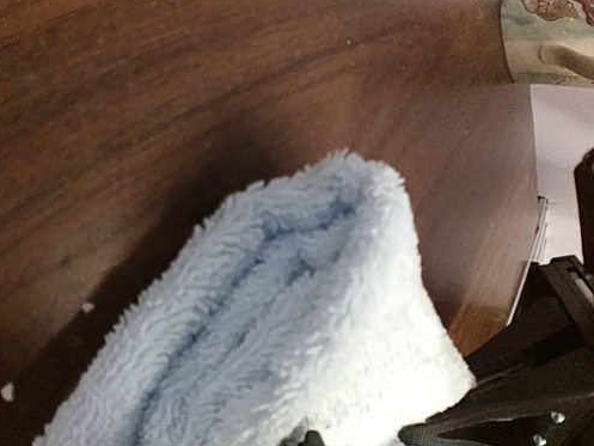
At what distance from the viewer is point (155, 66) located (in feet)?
0.229

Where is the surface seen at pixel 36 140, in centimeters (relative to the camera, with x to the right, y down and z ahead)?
(-4.2, -1.4, 5.5)

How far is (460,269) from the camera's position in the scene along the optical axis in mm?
210

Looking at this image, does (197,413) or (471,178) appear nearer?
(197,413)

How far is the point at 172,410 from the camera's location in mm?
63

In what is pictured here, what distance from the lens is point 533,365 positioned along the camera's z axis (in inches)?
5.52

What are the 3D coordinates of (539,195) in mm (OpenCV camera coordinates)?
(335, -41, 488)

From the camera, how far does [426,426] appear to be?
13.1cm

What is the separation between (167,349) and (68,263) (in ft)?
0.077

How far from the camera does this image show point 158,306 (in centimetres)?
6.9

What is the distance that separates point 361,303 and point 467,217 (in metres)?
0.165

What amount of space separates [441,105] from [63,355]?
6.78 inches

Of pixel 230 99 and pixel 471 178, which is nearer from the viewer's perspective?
pixel 230 99

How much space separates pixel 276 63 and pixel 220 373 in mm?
71

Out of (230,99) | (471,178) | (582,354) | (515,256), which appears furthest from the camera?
(515,256)

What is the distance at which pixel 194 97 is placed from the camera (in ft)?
0.253

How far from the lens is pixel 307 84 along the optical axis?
0.335ft

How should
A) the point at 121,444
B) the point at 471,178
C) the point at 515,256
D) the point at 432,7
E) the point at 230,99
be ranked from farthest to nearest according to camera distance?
the point at 515,256, the point at 471,178, the point at 432,7, the point at 230,99, the point at 121,444

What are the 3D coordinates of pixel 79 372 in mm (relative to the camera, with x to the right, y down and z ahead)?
(-40, 27, 63)

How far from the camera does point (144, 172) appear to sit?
0.232 ft

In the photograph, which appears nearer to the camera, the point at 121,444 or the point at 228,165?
the point at 121,444

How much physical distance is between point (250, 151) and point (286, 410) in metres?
0.056

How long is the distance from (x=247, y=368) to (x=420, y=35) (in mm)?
147
